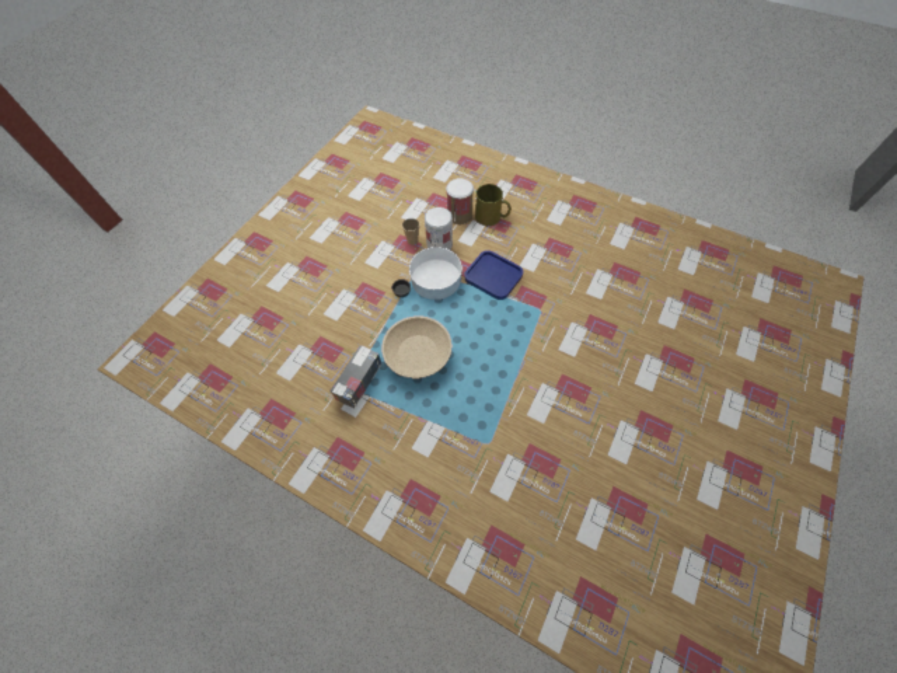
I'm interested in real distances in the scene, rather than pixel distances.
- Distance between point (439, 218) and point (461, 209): 108 millimeters
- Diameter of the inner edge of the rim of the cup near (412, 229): 47 millimeters
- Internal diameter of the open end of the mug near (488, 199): 73 millimeters
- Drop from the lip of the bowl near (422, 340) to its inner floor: 35 millimeters
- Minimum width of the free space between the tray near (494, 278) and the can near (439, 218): 83 millimeters
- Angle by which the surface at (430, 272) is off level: 0°
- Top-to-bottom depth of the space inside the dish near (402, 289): 16 millimeters
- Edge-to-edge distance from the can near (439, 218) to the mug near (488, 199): 100 millimeters
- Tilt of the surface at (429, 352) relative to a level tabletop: 2°
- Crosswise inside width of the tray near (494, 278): 105 millimeters
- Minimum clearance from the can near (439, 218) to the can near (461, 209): 49 millimeters
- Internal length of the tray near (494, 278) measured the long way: 119 millimeters
